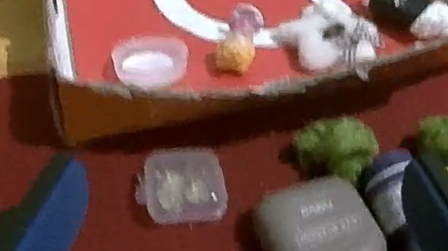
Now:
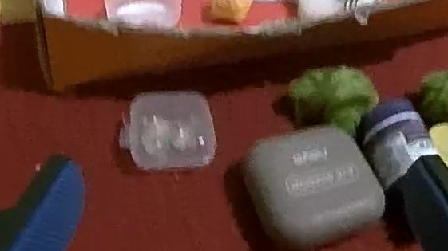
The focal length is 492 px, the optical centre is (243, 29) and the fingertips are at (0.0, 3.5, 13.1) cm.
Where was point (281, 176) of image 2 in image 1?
[290, 228]
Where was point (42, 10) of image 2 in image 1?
[56, 75]
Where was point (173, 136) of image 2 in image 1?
[186, 191]
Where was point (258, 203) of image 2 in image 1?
out of view
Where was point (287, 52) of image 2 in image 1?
[290, 102]
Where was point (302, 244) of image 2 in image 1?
out of view
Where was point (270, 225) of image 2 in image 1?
out of view
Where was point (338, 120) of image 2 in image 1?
[341, 171]
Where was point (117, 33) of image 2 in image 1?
[131, 98]
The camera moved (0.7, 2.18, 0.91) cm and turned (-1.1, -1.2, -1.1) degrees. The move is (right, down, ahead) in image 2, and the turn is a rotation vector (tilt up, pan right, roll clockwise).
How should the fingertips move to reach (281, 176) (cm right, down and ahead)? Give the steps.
Match in image 1: (290, 228)
Lens distortion: too large to triangulate
Depth ≈ 17.5 cm
Right of the camera ≈ 1.4 cm
Down from the camera ≈ 5.4 cm
Offset = (right, down, depth) − fingertips = (1.4, 5.4, 17.5) − (0.0, 3.5, 13.1) = (1.4, 1.9, 4.4) cm
Is that point where the fingertips would close? no
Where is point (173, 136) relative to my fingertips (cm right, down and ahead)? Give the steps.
Match in image 1: (186, 191)
Lens distortion: too large to triangulate
Depth ≈ 19.7 cm
Right of the camera = (x − centre x) × depth / focal length = (173 − 243) × 19.7 / 492 = -2.8 cm
Down from the camera = (y − centre y) × depth / focal length = (136 − 29) × 19.7 / 492 = 4.3 cm
Offset = (right, down, depth) − fingertips = (-2.8, 4.3, 19.7) − (0.0, 3.5, 13.1) = (-2.8, 0.8, 6.6) cm
Is that point where the fingertips would close? no
